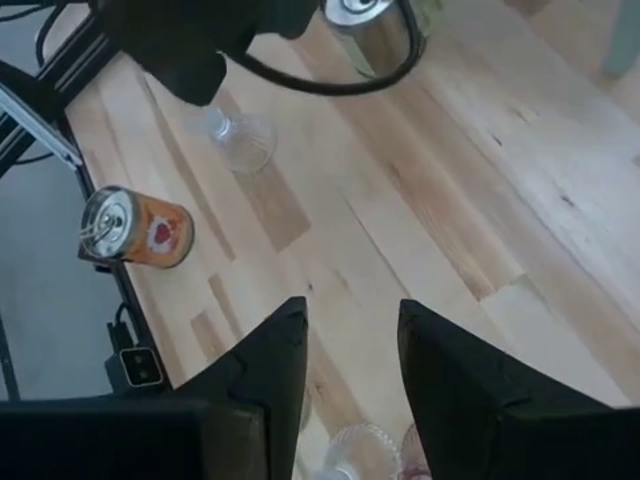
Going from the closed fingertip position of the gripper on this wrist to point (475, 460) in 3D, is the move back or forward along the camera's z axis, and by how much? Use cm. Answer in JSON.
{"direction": "back", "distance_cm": 4.3}

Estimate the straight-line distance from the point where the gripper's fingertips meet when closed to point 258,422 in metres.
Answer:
0.058

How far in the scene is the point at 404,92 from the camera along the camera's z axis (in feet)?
1.373

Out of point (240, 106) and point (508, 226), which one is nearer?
point (508, 226)

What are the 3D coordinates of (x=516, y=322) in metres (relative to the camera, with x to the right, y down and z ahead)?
(0.156, 0.065, 0.343)

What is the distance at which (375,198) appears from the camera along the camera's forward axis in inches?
16.19

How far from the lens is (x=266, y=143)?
475mm

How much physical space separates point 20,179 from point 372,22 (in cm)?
239.2

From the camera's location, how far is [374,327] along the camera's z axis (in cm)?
39.0

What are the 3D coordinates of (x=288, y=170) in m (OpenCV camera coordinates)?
(-0.033, -0.074, 0.458)

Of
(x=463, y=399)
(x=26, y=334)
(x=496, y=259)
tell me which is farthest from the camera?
(x=26, y=334)

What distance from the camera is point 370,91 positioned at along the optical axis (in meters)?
0.434

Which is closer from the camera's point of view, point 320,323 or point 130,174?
point 320,323

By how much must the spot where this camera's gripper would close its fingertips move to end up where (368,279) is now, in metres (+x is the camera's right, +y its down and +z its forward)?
(0.036, 0.017, 0.291)

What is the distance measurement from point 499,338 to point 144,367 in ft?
1.151

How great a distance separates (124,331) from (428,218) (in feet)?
1.159

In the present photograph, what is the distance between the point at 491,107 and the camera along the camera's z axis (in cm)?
38.2

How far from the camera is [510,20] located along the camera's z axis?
38.9cm

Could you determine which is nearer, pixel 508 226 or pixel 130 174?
pixel 508 226

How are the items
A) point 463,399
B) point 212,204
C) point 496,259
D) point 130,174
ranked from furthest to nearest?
point 130,174 > point 212,204 > point 496,259 > point 463,399

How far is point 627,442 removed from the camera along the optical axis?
3.8cm

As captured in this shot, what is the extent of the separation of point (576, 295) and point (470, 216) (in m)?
0.101

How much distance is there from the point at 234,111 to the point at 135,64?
0.203m

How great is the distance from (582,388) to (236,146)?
39.9 centimetres

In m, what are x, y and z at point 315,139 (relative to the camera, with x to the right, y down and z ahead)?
(-0.005, -0.105, 0.450)

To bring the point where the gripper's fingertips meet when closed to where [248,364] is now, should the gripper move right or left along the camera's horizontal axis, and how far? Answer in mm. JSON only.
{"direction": "left", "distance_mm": 20}

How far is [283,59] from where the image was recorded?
0.487 meters
